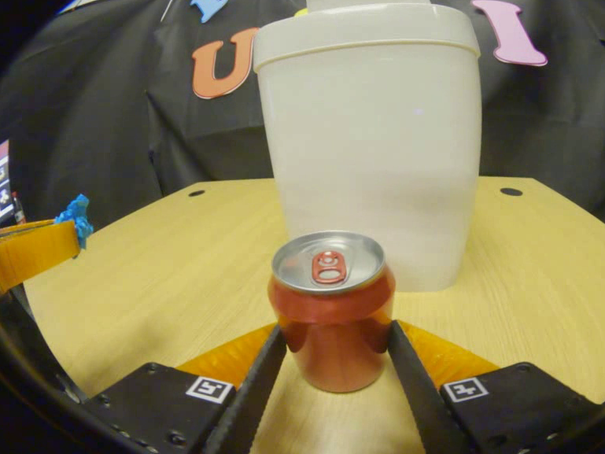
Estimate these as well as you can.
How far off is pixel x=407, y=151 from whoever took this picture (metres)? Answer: 0.172 m
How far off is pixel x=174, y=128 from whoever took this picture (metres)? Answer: 0.849 m
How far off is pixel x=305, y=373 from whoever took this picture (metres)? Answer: 0.137 m
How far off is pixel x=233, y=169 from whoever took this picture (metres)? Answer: 0.842 m
